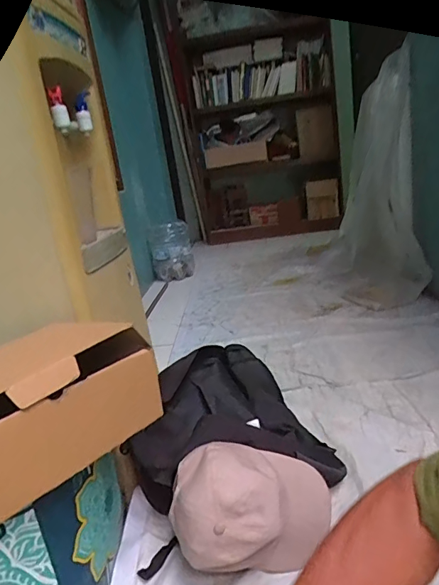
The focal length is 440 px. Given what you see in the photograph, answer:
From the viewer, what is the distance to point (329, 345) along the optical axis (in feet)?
4.645

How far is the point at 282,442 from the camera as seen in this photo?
2.555ft

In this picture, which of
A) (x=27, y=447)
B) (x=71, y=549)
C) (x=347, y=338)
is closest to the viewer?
(x=27, y=447)

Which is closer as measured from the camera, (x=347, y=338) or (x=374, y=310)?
(x=347, y=338)

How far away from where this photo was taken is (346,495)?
0.810 metres

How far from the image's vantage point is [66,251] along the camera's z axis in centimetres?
73.1

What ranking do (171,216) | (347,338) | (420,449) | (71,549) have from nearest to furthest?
(71,549) → (420,449) → (347,338) → (171,216)

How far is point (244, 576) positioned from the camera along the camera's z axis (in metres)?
0.668

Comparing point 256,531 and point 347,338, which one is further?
point 347,338

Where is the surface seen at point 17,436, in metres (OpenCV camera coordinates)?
(-0.207, 0.147, 0.447)

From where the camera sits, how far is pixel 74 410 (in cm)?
49.1

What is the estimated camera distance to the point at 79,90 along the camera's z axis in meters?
0.823

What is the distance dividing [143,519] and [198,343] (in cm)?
82.2

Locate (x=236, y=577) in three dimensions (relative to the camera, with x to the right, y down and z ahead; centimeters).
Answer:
(2.7, 43.6, 66.7)

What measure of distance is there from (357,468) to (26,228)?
75.4 cm

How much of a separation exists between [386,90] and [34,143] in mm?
1484

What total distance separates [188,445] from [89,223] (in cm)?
43.4

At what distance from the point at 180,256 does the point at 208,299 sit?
18.89 inches

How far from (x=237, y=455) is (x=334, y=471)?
9.06 inches

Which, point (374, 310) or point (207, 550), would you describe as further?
point (374, 310)

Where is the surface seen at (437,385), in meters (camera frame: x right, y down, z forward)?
(0.545, 0.233, 1.087)

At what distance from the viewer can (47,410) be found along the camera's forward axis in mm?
467

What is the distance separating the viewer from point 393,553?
32.6cm
